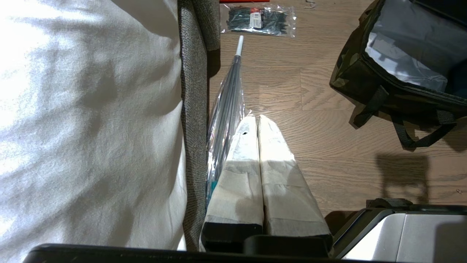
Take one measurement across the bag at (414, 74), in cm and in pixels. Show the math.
Physical size ≈ 31.7 cm
Edges: (332, 74), (462, 74)
Size in the image = 462 − 332 = 130 px
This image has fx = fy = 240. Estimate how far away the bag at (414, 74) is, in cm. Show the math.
Depth = focal length × physical size ÷ size in the image = 240 × 31.7 ÷ 130 = 58.5 cm
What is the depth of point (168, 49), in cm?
27.6
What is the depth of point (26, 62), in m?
0.113
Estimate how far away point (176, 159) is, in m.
0.288
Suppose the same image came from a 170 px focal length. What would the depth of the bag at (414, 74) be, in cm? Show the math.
Depth = focal length × physical size ÷ size in the image = 170 × 31.7 ÷ 130 = 41.5 cm
